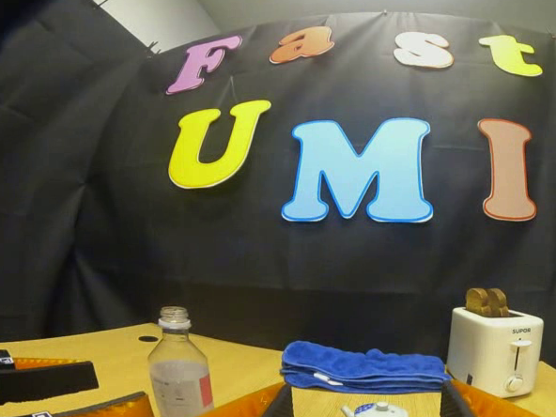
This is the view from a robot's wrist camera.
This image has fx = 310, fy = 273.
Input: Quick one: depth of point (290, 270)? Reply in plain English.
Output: Looking through the camera, point (290, 270) is about 66.2 cm away.
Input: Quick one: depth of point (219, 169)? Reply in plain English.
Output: Looking through the camera, point (219, 169) is about 77.4 cm away.
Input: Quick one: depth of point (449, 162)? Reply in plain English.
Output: Looking through the camera, point (449, 162) is about 61.4 cm away.
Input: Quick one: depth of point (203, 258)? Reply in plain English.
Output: Looking through the camera, point (203, 258) is about 73.9 cm away.
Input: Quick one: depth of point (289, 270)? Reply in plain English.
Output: Looking through the camera, point (289, 270) is about 66.3 cm away.
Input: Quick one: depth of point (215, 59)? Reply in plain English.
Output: Looking through the camera, point (215, 59) is about 93.7 cm away.
